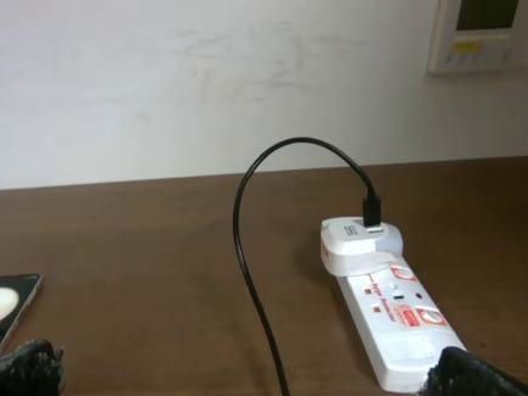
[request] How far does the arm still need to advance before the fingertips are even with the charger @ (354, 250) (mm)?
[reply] 231 millimetres
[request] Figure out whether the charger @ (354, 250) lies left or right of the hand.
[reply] right
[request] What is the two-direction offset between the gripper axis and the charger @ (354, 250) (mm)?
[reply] right 90 millimetres; down 97 millimetres
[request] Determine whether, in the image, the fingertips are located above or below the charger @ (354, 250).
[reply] below
